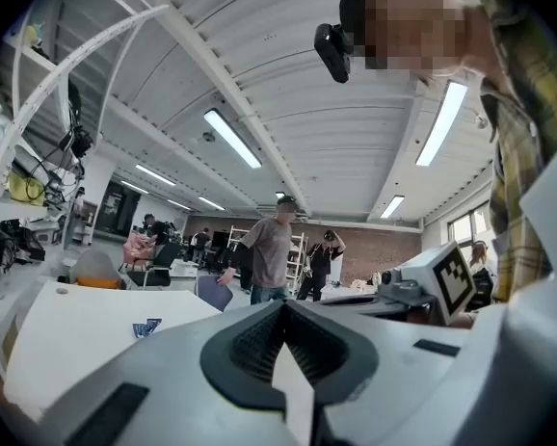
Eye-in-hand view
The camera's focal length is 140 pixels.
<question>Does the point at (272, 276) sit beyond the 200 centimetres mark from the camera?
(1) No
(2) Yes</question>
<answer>(1)</answer>
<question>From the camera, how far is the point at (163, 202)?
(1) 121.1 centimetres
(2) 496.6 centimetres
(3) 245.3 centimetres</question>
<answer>(2)</answer>
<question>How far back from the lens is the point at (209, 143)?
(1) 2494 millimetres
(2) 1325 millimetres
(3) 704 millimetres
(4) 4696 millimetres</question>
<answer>(1)</answer>
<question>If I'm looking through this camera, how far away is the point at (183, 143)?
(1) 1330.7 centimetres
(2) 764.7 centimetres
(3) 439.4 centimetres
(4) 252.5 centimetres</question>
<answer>(4)</answer>
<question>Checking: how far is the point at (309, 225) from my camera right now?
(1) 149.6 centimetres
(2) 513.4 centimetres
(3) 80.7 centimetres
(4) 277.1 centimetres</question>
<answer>(2)</answer>
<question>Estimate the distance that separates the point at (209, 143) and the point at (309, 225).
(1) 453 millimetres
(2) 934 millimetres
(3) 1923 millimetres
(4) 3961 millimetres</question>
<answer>(4)</answer>
